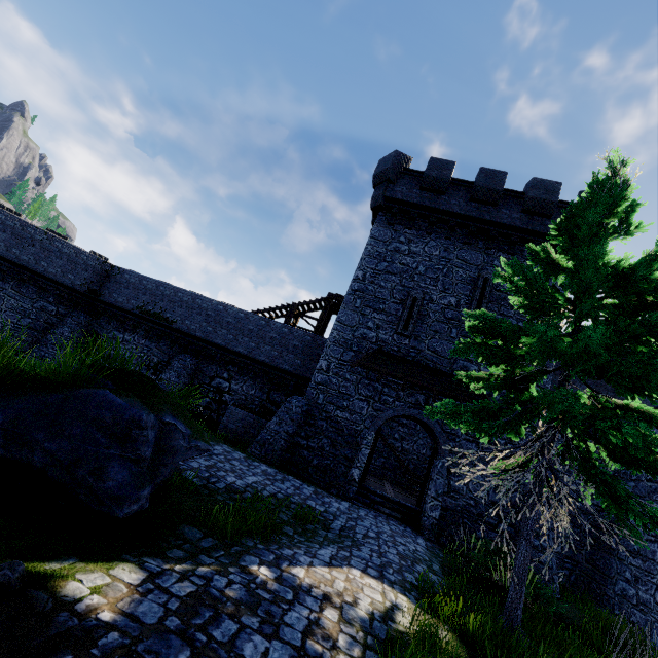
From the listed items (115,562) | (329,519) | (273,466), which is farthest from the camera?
(273,466)

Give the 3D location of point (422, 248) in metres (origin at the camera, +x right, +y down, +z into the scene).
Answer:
(4.73, -4.11, 16.73)

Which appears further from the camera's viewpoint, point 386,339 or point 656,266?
point 386,339

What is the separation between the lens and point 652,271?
615 cm

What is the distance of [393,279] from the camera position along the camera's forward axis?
16391mm

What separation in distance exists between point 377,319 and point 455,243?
222 inches

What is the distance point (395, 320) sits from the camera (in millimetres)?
15711

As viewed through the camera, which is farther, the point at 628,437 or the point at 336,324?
the point at 336,324

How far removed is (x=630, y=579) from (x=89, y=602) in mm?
17791

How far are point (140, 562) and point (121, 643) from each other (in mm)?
1272

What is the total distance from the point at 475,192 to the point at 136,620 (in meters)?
18.7

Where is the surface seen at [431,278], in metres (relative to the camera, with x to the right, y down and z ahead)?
(5.02, -2.50, 16.16)

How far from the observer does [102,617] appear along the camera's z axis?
2838mm

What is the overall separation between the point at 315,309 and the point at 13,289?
60.8 ft

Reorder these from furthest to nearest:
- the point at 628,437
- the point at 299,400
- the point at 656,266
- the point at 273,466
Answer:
the point at 299,400, the point at 273,466, the point at 656,266, the point at 628,437

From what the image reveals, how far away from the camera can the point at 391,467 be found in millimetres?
21016

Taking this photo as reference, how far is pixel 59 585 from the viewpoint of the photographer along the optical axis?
2996mm

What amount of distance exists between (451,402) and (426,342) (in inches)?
357

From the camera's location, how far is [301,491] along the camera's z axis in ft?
35.4

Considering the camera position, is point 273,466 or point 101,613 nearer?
point 101,613

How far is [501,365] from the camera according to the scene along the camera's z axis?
7.46m

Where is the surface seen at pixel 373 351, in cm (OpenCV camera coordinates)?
(205, 102, 1512)

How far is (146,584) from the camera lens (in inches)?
137
